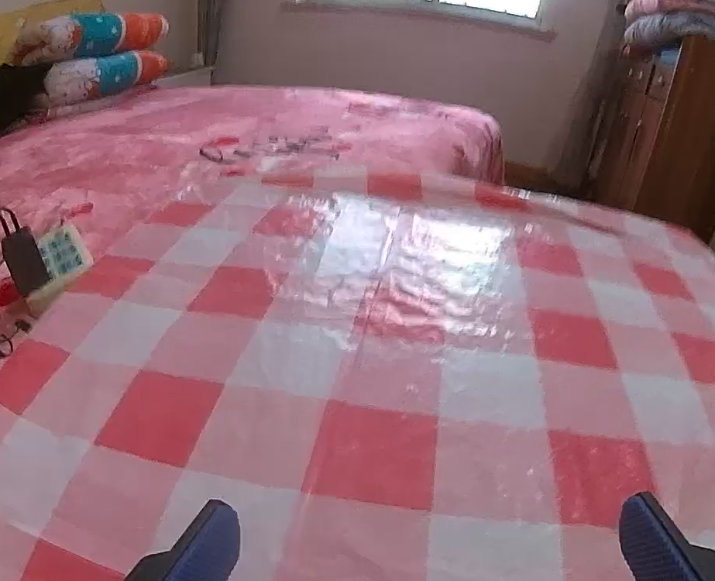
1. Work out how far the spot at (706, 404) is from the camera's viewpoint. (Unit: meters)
0.229 m
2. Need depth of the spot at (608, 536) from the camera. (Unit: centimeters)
16.0 cm
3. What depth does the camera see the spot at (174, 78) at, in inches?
88.9 in
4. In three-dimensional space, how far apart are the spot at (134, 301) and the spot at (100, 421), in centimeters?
10.8 cm
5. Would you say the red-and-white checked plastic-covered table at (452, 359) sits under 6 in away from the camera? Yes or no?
No
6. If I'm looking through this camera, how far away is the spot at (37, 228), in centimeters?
66.5 cm
